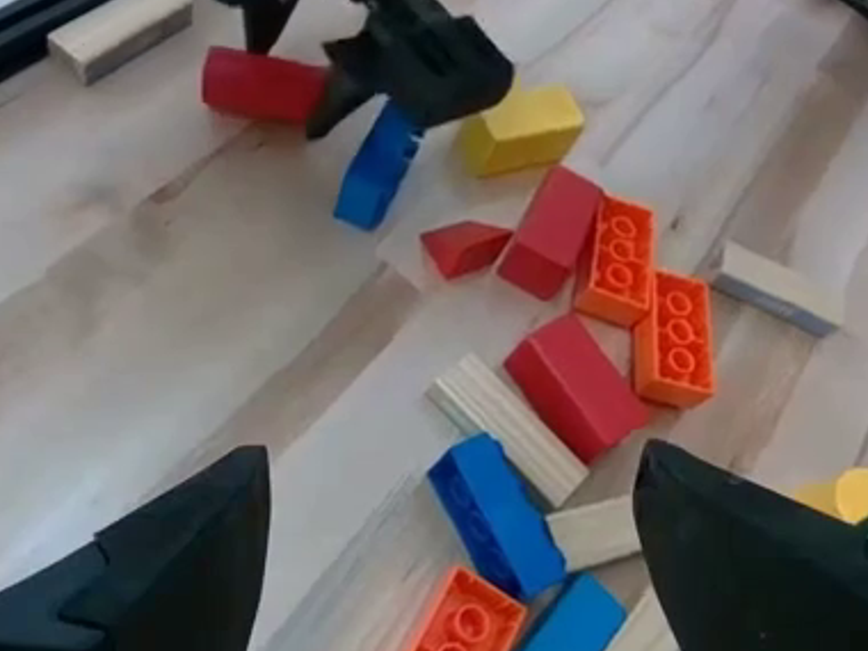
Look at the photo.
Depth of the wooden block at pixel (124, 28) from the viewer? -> The depth is 0.37 m.
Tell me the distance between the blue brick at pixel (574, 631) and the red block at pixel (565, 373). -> About 0.11 m, straight-line.
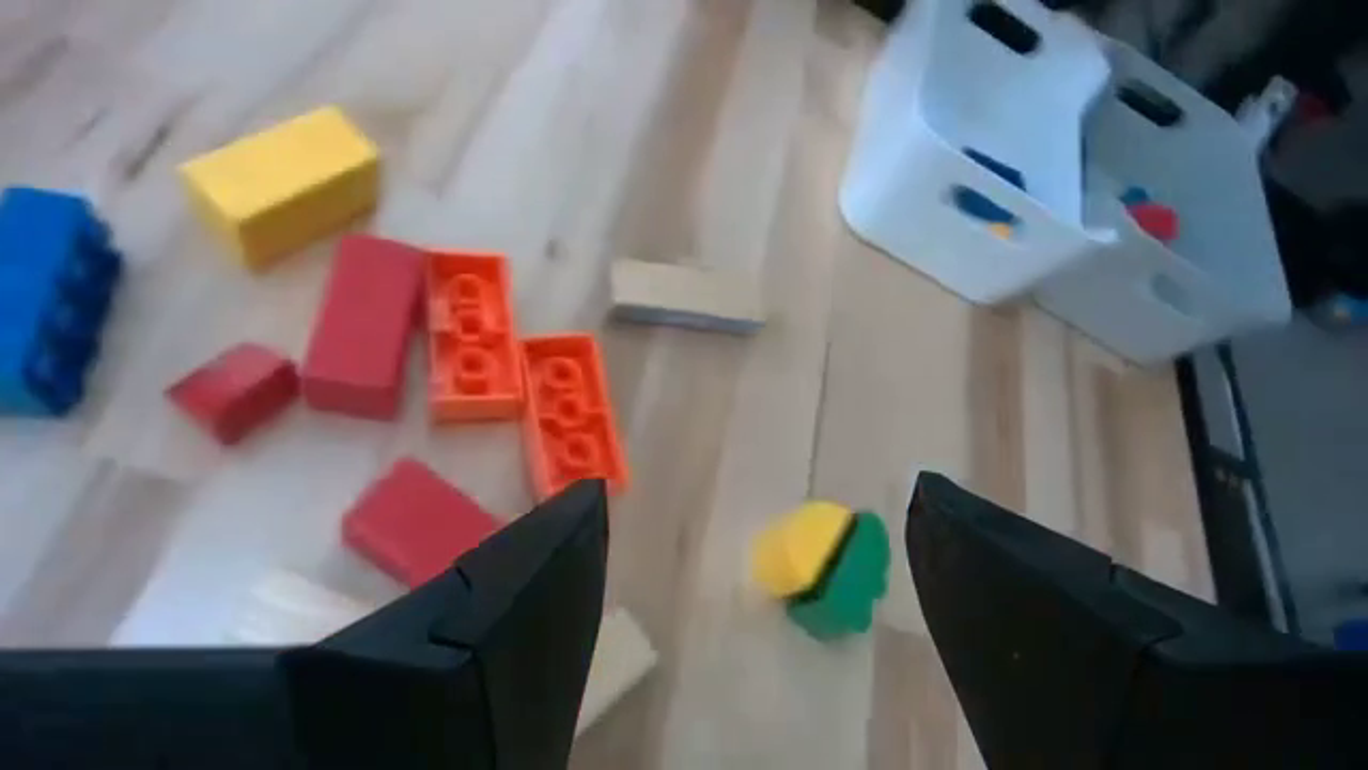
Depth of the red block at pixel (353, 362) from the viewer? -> The depth is 0.23 m.
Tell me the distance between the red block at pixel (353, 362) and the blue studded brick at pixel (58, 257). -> About 0.09 m, straight-line.
